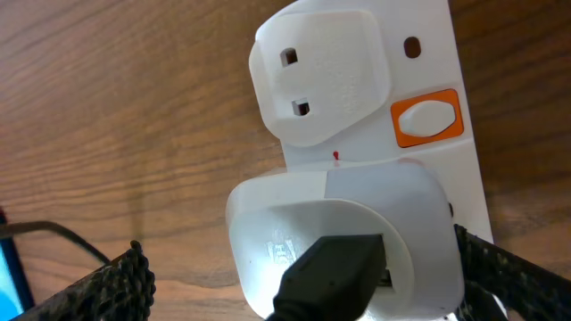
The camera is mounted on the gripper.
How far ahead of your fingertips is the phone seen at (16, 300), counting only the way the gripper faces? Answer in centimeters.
11.8 centimetres
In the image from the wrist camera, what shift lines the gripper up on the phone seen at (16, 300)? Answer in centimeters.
Left by 25.1 centimetres, down by 16.2 centimetres
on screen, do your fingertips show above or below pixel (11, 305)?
Above
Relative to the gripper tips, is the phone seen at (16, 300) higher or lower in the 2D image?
Lower
